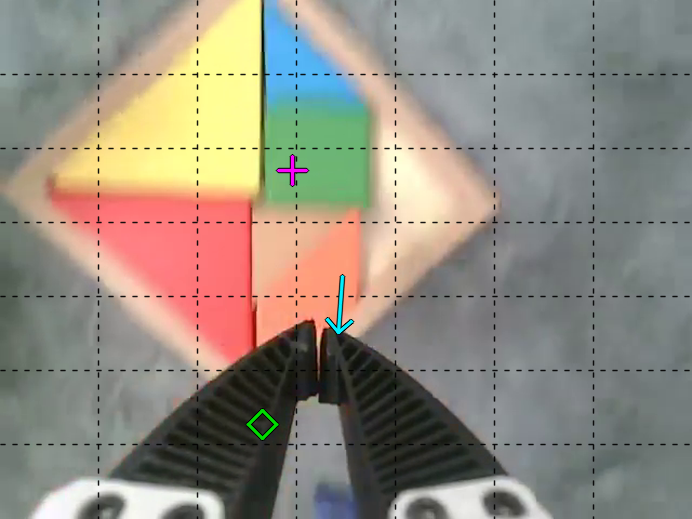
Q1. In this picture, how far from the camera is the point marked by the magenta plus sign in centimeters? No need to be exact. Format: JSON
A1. {"value_cm": 17}

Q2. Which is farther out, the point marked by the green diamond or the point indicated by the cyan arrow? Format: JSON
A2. {"value": "point indicated by the cyan arrow"}

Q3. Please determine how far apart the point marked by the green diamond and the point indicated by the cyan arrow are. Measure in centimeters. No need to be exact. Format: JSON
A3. {"value_cm": 4}

